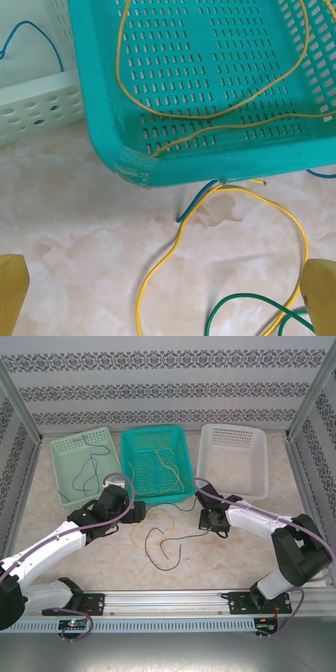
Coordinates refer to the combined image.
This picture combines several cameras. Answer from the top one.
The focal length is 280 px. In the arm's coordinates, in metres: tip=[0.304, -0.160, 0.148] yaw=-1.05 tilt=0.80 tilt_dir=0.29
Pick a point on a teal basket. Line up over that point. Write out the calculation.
Teal basket: pixel (237, 165)
Spot straight below the gripper: (125, 264)
Gap right in the image ≈ 0.045 m
Gap up in the image ≈ 0.051 m
Image right, in the arm's axes = (cos(yaw), sin(yaw)) = (cos(-1.05), sin(-1.05)) = (0.498, -0.867)
Image up, in the arm's axes = (-sin(yaw), cos(yaw)) = (0.867, 0.498)
Move = gap right × image right + gap up × image up = 0.045 × (0.498, -0.867) + 0.051 × (0.867, 0.498) = (0.067, -0.014) m
New position = tip + move = (0.304, -0.160) + (0.067, -0.014) = (0.371, -0.174) m
Length of the move = √(0.067² + (-0.014)²) = 0.068 m
Already lined up (within 0.02 m)? 0.068 ≥ 0.02, so no
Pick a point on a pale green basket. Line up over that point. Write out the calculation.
Pale green basket: pixel (14, 112)
Spot straight below the gripper: (125, 264)
Gap right in the image ≈ -0.082 m
Gap up in the image ≈ 0.091 m
Image right, in the arm's axes = (cos(yaw), sin(yaw)) = (cos(-1.05), sin(-1.05)) = (0.498, -0.867)
Image up, in the arm's axes = (-sin(yaw), cos(yaw)) = (0.867, 0.498)
Move = gap right × image right + gap up × image up = -0.082 × (0.498, -0.867) + 0.091 × (0.867, 0.498) = (0.038, 0.116) m
New position = tip + move = (0.304, -0.160) + (0.038, 0.116) = (0.342, -0.044) m
Length of the move = √(0.038² + 0.116²) = 0.122 m
Already lined up (within 0.02 m)? 0.122 ≥ 0.02, so no
